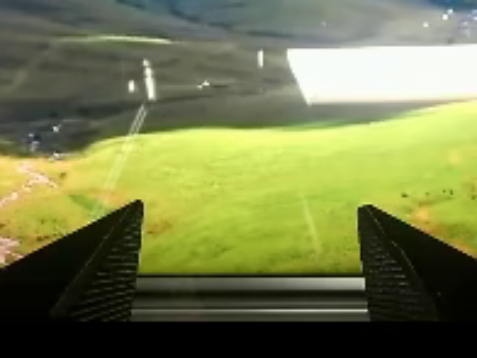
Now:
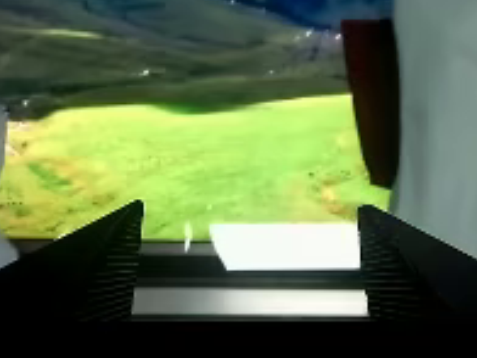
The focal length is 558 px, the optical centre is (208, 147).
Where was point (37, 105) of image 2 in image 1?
[71, 131]
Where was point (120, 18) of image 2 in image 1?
[167, 11]
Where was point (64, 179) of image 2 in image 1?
hidden
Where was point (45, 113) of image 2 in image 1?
[81, 139]
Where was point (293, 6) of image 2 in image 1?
out of view
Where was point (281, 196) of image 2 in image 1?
hidden
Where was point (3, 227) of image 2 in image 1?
hidden
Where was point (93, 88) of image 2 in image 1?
[138, 107]
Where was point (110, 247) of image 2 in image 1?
on the gripper
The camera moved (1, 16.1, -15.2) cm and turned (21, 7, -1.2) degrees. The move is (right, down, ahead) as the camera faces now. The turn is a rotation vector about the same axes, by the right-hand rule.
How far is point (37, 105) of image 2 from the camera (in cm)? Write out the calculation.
Match in image 1: (71, 131)
Lens distortion: small
Corrected for the turn = (71, 131) rotated by (-21, -7, 1.2) degrees = (-17, 343)
Shift in y = 343 - 105 = 238 px
Pixels from centre = 343 - 147 = 196 px
Depth = (focal length * move down - pixels from centre * move ahead) / shift = (558 * 16.1 - 196 * (-15.2)) / 238 = (8983.8 - (-2979.2)) / 238 = 11963 / 238 = 50.3 cm
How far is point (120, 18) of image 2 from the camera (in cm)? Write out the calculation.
Match in image 1: (167, 11)
Lens distortion: small
Corrected for the turn = (167, 11) rotated by (-21, -7, 1.2) degrees = (99, 217)
Shift in y = 217 - 18 = 199 px
Pixels from centre = 217 - 147 = 70 px
Depth = (focal length * move down - pixels from centre * move ahead) / shift = (558 * 16.1 - 70 * (-15.2)) / 199 = (8983.8 - (-1064)) / 199 = 10047.8 / 199 = 50.5 cm
